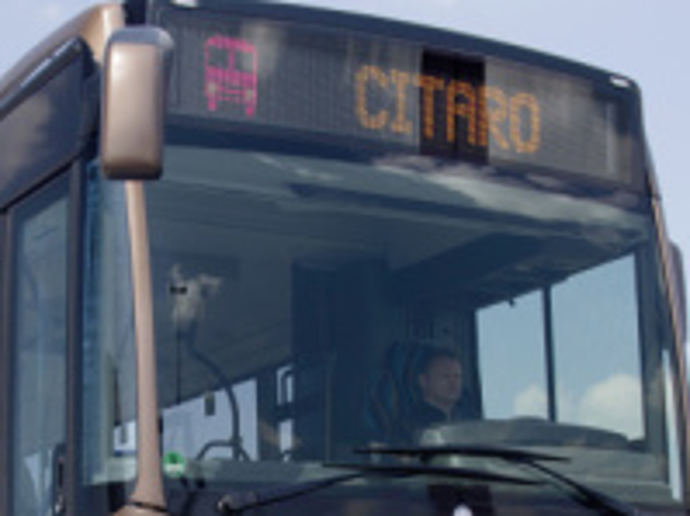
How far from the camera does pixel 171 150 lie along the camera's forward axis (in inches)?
270

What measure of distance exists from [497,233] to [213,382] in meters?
1.43

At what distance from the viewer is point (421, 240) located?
724 cm

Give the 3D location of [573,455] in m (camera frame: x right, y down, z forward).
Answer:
(0.79, 0.69, 7.14)

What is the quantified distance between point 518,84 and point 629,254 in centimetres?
77

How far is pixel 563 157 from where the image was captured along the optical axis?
7.82 meters

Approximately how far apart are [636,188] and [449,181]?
2.97 ft

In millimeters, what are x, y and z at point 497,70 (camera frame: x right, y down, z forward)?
(570, -704, 7790)

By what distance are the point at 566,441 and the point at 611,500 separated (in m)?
0.26

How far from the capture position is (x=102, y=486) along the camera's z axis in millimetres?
6558

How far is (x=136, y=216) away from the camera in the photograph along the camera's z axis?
21.8 ft

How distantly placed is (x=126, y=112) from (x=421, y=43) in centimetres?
163

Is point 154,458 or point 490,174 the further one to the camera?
point 490,174

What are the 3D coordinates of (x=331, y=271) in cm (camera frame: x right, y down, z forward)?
(-5, 5, 699)

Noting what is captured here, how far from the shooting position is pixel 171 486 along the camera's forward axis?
639 cm

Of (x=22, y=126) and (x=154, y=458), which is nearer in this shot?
(x=154, y=458)

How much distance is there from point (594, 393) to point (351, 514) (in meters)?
1.19

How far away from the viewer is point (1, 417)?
7.43 m

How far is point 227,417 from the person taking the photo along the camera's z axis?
649cm

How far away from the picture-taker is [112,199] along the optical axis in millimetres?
6756

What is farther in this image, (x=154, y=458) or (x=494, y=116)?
(x=494, y=116)
